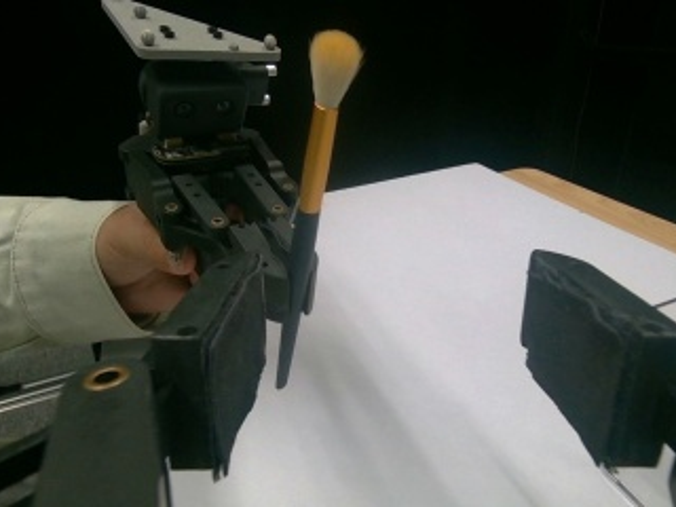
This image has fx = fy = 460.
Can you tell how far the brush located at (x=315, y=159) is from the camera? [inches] 5.1
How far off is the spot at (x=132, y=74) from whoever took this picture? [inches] 33.1
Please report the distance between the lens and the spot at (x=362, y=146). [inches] 44.5
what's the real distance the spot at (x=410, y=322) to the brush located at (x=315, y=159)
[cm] 25.0
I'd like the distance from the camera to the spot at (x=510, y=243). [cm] 45.5
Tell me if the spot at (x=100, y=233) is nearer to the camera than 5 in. no
